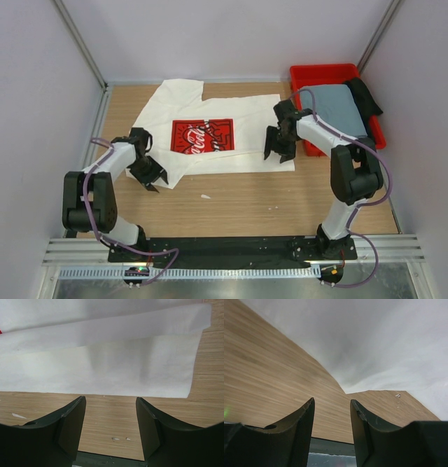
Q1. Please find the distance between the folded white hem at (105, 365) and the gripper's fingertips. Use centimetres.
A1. 4.6 cm

